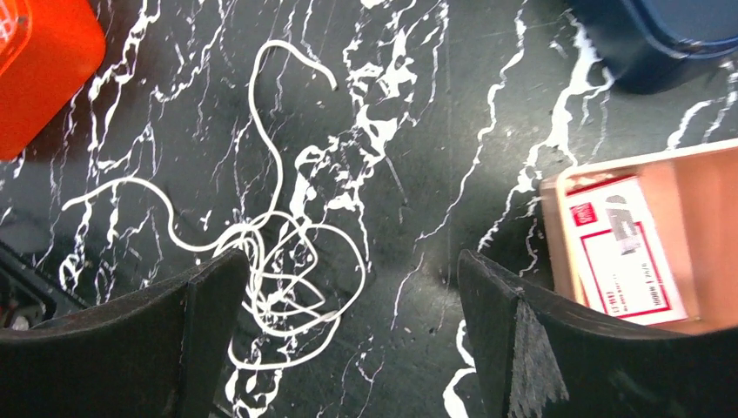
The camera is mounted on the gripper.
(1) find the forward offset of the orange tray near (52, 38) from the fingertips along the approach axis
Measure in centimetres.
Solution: Looks like 19.8 cm.
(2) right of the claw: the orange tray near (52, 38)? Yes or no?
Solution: No
